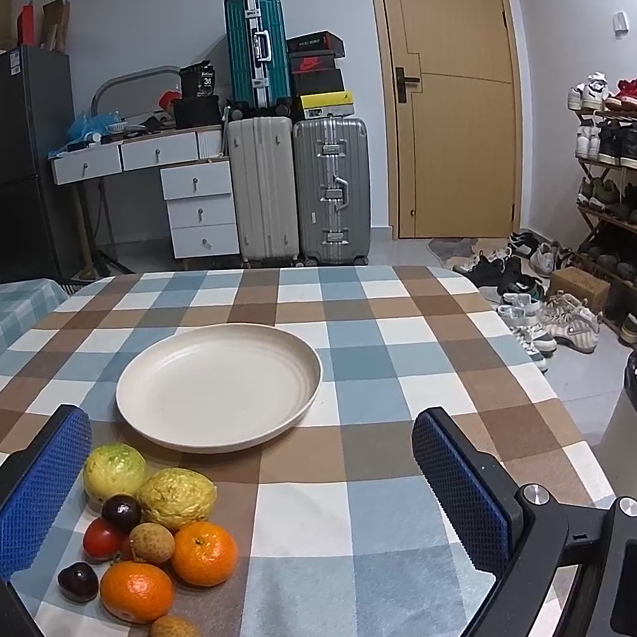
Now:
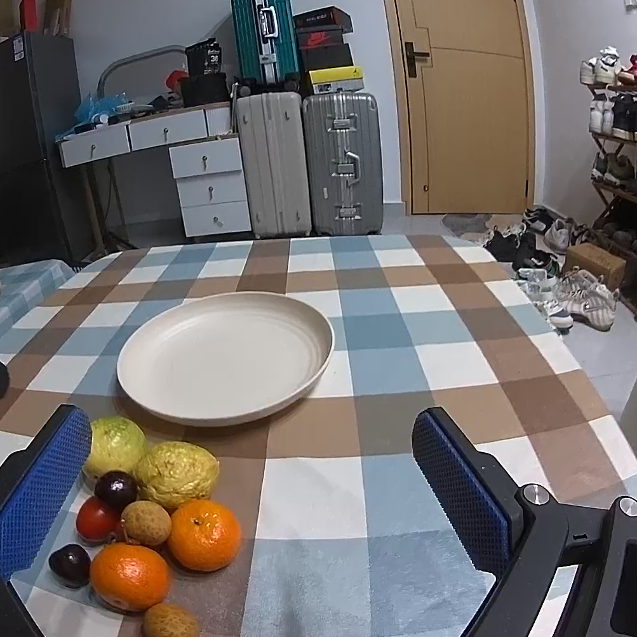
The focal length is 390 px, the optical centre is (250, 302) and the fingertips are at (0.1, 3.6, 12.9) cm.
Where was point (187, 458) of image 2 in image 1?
[188, 484]
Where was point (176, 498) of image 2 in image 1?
[178, 520]
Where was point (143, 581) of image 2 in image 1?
[150, 595]
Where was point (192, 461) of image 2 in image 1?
[192, 487]
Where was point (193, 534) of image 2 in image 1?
[194, 553]
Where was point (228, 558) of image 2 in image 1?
[226, 574]
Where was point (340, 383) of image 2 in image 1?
[327, 413]
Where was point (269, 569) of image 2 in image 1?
[263, 584]
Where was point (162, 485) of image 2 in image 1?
[165, 508]
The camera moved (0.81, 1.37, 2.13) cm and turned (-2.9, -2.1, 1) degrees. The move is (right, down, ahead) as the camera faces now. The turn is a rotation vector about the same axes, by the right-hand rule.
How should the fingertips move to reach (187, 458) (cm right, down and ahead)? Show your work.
Same point in image 1: (188, 484)
Lens distortion: too large to triangulate
Depth ≈ 22.5 cm
Right of the camera ≈ -3.9 cm
Down from the camera ≈ 9.6 cm
Offset = (right, down, depth) - fingertips = (-3.9, 9.6, 22.5) - (0.1, 3.6, 12.9) = (-4.0, 6.0, 9.6) cm
Would the fingertips close on that exact spot? no
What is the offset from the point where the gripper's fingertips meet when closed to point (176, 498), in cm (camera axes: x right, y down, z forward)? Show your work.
Same point in image 1: (178, 520)
Lens distortion: too large to triangulate
Depth ≈ 21.2 cm
Right of the camera ≈ -4.5 cm
Down from the camera ≈ 11.9 cm
Offset = (right, down, depth) - fingertips = (-4.5, 11.9, 21.2) - (0.1, 3.6, 12.9) = (-4.6, 8.3, 8.3) cm
Would the fingertips close on that exact spot? no
